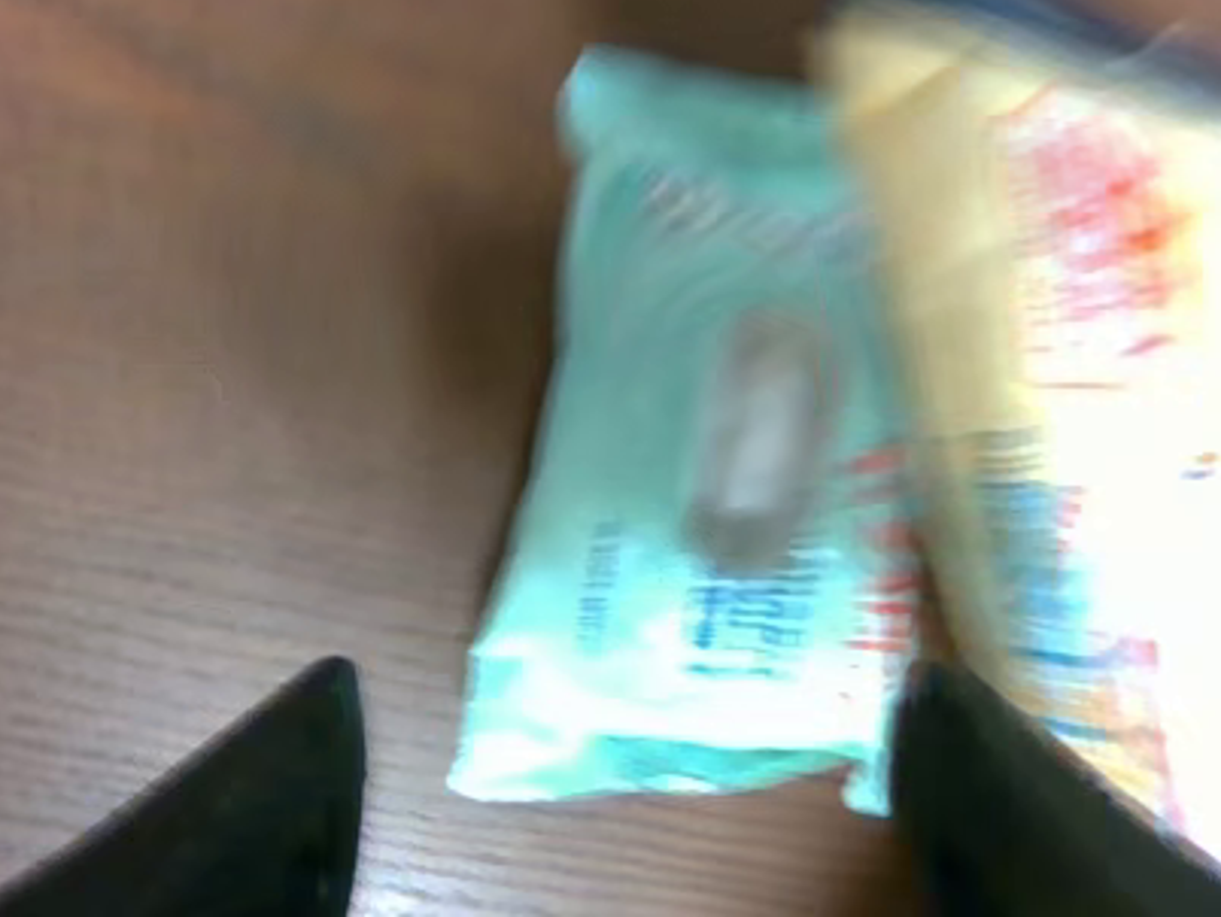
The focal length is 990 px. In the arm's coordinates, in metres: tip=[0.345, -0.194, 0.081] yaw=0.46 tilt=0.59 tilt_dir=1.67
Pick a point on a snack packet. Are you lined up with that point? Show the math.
Snack packet: at (697, 642)
Going straight down, the gripper lands at: (523, 615)
Error right in the image ≈ 0.027 m
Error up in the image ≈ -0.003 m
Image right, in the arm's axes = (cos(yaw), sin(yaw)) = (cos(0.46), sin(0.46)) = (0.896, 0.444)
Image up, in the arm's axes = (-sin(yaw), cos(yaw)) = (-0.444, 0.896)
Move = error right * image right + error up * image up = 0.027 * (0.896, 0.444) + (-0.003) * (-0.444, 0.896) = (0.026, 0.009) m
Goal = tip + move = (0.345, -0.194) + (0.026, 0.009) = (0.371, -0.185) m
Length of the move = sqrt(0.026^2 + 0.009^2) = 0.028 m
Lined up (within 0.02 m)? 0.028 >= 0.02, so no
